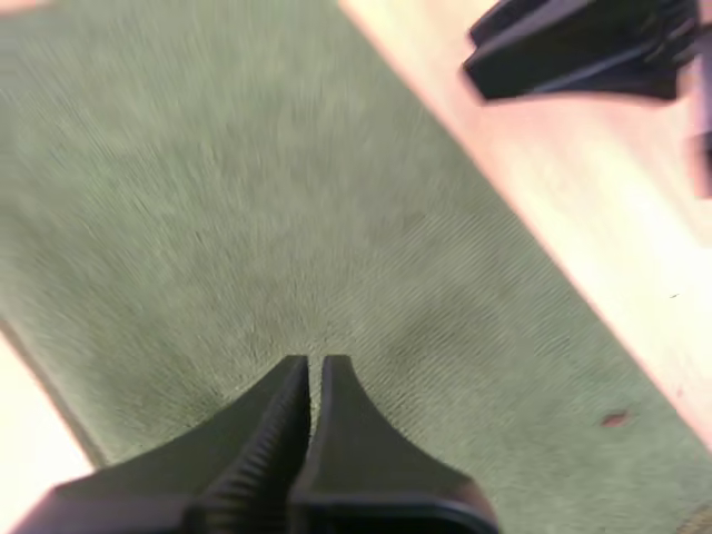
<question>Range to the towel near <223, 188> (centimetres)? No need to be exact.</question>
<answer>~22 cm</answer>
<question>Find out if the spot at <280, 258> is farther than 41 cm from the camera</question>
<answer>no</answer>
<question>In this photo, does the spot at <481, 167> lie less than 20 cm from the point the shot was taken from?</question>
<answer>no</answer>
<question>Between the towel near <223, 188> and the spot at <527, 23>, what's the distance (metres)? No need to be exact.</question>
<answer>~0.15 m</answer>
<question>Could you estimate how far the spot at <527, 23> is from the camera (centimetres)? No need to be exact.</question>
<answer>~15 cm</answer>
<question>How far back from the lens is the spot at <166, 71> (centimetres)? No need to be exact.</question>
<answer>~23 cm</answer>
